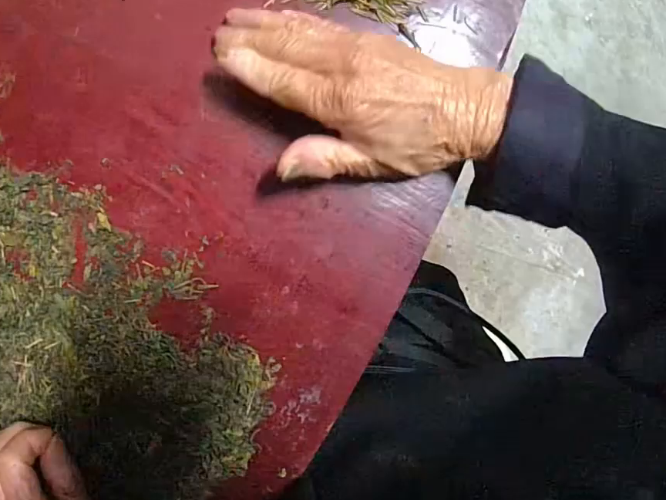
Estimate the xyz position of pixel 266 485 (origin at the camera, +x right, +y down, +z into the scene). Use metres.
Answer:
(-0.039, 0.153, 0.279)

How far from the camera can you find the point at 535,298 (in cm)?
92.4

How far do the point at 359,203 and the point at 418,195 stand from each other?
0.037 m

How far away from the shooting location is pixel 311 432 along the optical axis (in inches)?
11.15

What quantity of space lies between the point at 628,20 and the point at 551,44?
1.055 ft

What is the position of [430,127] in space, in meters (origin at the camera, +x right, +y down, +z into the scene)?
(0.051, -0.061, 0.234)

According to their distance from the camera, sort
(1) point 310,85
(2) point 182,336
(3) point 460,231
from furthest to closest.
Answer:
(3) point 460,231 → (2) point 182,336 → (1) point 310,85

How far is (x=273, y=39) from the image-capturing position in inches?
9.07

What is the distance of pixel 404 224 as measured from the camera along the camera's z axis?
0.924 ft

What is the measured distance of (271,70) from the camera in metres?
0.226

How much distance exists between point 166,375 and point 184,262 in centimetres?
6.9

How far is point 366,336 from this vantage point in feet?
0.932

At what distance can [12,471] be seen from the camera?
0.177 m

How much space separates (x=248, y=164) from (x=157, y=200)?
5.7 centimetres

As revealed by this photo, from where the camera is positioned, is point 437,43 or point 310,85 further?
point 437,43

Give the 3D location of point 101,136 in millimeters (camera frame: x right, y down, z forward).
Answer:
(-137, -67, 253)

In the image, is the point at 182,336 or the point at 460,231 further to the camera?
the point at 460,231

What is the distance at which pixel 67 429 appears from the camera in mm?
244

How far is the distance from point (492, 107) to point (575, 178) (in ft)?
0.209

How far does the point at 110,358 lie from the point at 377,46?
0.234 metres

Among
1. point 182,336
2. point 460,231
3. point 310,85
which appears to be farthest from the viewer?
point 460,231

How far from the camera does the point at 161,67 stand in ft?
0.841
